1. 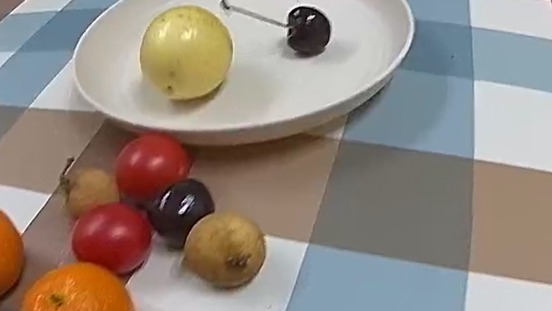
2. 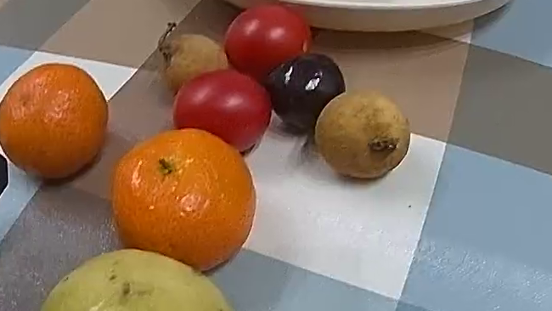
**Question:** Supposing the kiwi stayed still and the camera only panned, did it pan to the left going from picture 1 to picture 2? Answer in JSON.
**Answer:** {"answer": "yes"}

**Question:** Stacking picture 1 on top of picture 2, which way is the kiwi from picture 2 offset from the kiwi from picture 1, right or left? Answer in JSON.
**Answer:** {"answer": "right"}

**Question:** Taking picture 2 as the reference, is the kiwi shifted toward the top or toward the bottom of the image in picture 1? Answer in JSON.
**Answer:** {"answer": "toward the bottom"}

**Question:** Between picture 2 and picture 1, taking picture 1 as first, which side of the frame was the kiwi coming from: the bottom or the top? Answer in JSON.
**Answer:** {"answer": "the bottom"}

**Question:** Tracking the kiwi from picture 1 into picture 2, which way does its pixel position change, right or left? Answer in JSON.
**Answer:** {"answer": "right"}

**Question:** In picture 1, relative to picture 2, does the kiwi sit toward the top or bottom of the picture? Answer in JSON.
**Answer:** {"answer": "bottom"}

